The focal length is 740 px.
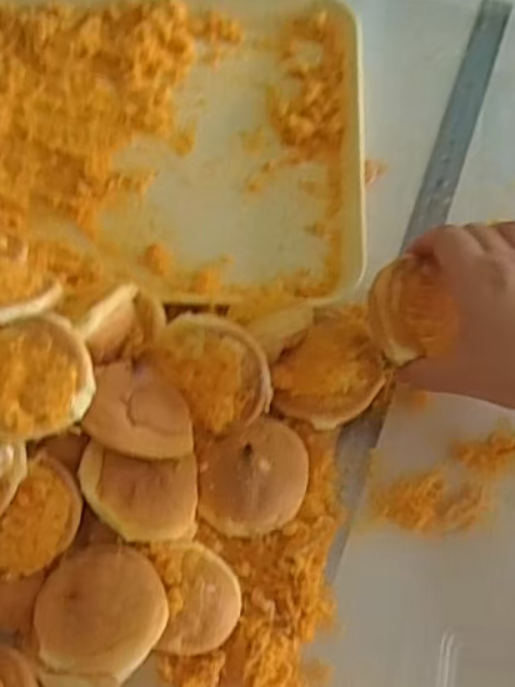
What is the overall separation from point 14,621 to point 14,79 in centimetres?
43.0

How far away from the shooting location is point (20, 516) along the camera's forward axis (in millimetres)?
401

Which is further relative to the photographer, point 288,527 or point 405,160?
point 405,160

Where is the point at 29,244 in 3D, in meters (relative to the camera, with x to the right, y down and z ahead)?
(-0.168, -0.072, 0.543)

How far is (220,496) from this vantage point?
45.3 cm

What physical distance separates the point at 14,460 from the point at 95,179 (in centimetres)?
25.9

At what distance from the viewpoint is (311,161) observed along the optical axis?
59.1 centimetres

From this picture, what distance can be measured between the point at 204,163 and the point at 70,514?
0.306 meters

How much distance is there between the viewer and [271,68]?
0.628 metres

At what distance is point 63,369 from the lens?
40.4 centimetres

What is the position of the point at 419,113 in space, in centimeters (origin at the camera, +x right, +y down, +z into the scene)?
(13.1, -18.6, 63.6)

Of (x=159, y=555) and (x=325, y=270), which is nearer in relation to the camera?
(x=159, y=555)

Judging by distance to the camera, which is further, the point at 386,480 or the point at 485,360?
the point at 386,480

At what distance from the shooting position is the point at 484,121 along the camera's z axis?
636mm

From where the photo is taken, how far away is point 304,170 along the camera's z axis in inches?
23.19

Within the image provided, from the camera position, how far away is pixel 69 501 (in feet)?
1.347

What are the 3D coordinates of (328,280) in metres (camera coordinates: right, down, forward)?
(0.051, -0.044, 0.546)

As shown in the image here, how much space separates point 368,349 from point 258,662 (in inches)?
8.43

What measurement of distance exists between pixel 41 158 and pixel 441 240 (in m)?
0.316

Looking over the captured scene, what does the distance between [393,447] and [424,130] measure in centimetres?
27.4

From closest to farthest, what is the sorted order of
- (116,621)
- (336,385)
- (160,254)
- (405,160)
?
(116,621)
(336,385)
(160,254)
(405,160)

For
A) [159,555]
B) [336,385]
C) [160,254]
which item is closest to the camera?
[159,555]

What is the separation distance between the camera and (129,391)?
0.417 m
